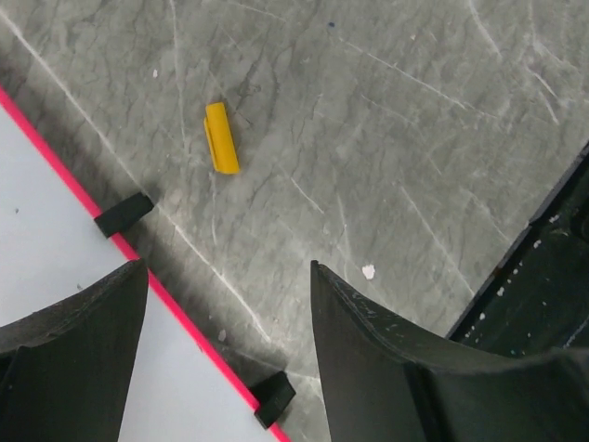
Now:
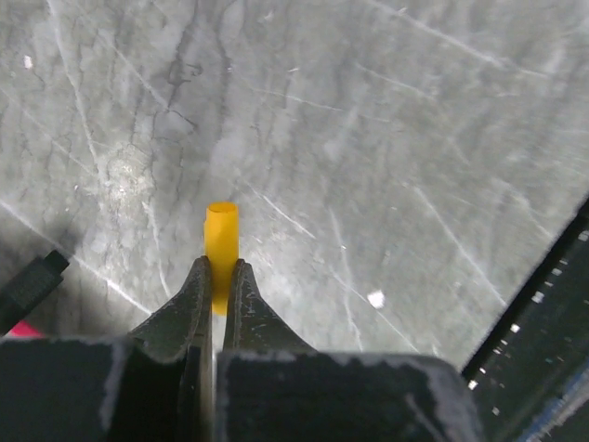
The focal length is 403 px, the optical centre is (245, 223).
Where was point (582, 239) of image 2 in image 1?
[534, 246]
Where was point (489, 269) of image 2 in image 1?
[459, 261]
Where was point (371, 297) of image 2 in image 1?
[364, 269]
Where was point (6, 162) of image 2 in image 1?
[128, 133]
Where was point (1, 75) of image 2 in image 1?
[137, 79]
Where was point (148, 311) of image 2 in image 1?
[198, 253]
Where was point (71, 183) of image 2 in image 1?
[165, 152]
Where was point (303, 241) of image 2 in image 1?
[316, 216]
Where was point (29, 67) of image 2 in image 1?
[155, 76]
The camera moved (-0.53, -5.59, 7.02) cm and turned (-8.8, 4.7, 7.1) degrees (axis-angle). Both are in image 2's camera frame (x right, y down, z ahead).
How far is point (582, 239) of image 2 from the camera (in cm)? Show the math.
In image 1: (534, 246)
Lens distortion: small
With the camera's turn undone = (534, 246) rotated by (8.8, -4.7, -7.1) degrees = (486, 152)
Disparity in x = 486 - 582 = -96 px
Pixels from centre = 486 - 245 = 241 px
Depth = (focal length * move right - pixels from centre * move ahead) / disparity = (403 * (-0.53) - 241 * 7.02) / (-96) = (-213.59 - 1691.82) / (-96) = -1905.41 / (-96) = 19.8 cm
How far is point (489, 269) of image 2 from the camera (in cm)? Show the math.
In image 1: (459, 261)
Lens distortion: small
With the camera's turn undone = (459, 261) rotated by (8.8, -4.7, -7.1) degrees = (418, 175)
Disparity in y = 175 - 269 = -94 px
Pixels from centre = 175 - 223 = -48 px
Depth = (focal length * move down - pixels from centre * move ahead) / disparity = (403 * (-5.59) - (-48) * 7.02) / (-94) = (-2252.77 - (-336.96)) / (-94) = -1915.81 / (-94) = 20.4 cm
